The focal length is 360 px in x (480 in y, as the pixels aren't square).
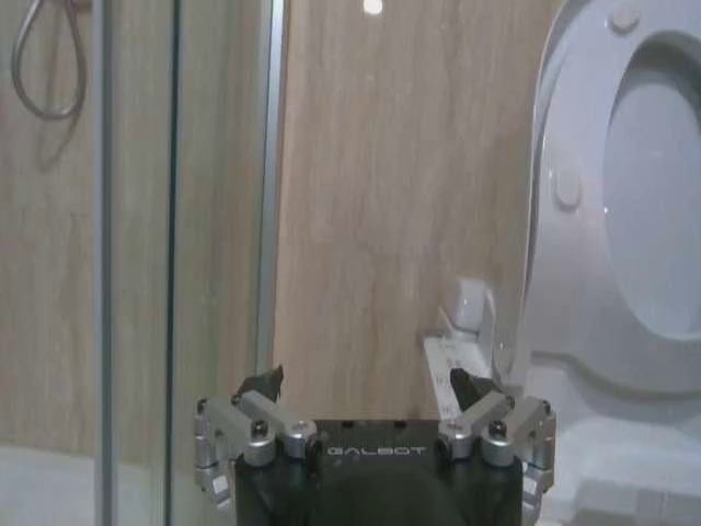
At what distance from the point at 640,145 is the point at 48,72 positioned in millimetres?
1130

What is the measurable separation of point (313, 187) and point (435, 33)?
0.362 metres

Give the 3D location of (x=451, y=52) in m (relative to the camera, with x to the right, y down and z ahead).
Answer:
(0.212, -0.352, 0.767)

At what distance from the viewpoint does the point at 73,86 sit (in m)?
0.784

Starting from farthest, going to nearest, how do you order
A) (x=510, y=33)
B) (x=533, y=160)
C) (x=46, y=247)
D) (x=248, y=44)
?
1. (x=46, y=247)
2. (x=510, y=33)
3. (x=248, y=44)
4. (x=533, y=160)

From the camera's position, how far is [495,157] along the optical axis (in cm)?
79.0

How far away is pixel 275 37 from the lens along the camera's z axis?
75.4 centimetres

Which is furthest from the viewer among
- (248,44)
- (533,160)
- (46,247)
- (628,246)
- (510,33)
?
(46,247)

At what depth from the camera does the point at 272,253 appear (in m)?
0.744

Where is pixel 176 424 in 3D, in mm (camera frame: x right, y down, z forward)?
(-214, 141, 434)

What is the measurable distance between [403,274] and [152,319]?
0.534 metres

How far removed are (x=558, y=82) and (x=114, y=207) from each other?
55.7 centimetres

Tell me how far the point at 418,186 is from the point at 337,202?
0.601 ft

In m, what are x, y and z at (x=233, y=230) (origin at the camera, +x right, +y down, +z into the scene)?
(-0.214, -0.053, 0.641)

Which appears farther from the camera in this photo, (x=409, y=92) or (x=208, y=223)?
(x=409, y=92)

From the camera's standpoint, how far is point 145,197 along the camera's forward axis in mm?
410

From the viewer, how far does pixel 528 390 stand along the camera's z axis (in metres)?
0.488

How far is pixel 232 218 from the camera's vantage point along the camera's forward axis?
634 mm

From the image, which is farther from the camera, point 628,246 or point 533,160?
point 628,246

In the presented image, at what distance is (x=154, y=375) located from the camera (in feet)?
1.344

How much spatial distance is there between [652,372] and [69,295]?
1.108m

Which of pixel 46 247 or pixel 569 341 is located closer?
pixel 569 341

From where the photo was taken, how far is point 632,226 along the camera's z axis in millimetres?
510
